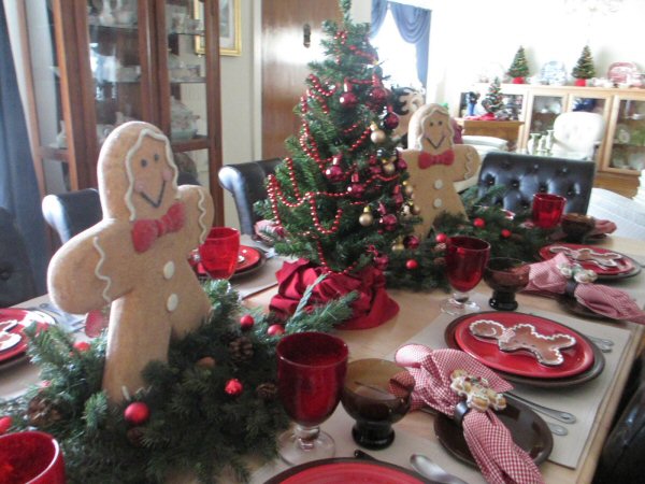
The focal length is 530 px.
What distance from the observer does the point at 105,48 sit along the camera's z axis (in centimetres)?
219

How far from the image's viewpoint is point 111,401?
67 centimetres

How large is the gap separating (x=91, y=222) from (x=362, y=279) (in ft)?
2.57

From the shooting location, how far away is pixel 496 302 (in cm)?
112

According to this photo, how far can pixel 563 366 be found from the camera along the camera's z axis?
85cm

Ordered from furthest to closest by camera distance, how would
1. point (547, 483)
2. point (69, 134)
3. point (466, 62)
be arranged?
point (466, 62) → point (69, 134) → point (547, 483)

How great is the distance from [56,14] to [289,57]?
6.22 feet

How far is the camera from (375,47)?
108 centimetres

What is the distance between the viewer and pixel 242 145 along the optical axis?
11.3ft

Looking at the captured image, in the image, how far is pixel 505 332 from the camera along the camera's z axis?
0.95 metres

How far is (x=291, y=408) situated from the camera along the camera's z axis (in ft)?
2.04

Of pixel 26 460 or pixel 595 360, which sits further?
pixel 595 360

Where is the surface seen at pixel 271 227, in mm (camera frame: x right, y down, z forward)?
(-112, -32, 1171)

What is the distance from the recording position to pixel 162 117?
8.01 feet

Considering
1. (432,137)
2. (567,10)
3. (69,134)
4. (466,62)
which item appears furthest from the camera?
(466,62)

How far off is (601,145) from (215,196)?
17.2ft

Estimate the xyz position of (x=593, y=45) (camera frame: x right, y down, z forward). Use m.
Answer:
(3.27, -2.36, 6.43)

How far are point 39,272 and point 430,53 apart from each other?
5992 mm

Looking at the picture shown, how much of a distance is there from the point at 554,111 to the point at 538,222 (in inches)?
223

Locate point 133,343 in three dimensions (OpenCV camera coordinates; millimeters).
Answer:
(-243, 131, 688)

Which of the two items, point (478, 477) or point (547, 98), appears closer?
point (478, 477)

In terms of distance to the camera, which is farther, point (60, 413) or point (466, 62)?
point (466, 62)

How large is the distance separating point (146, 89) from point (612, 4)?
5.10 meters
